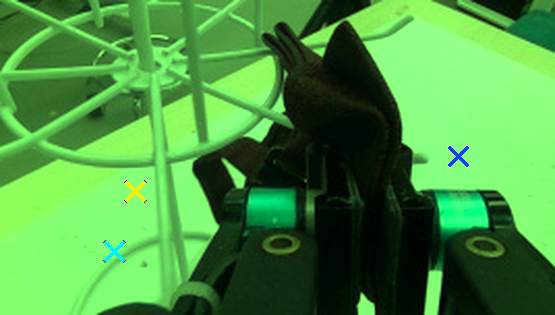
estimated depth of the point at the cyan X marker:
13.9 inches.
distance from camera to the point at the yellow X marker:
15.6 inches.
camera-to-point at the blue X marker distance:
17.5 inches.
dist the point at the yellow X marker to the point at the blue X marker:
12.2 inches.
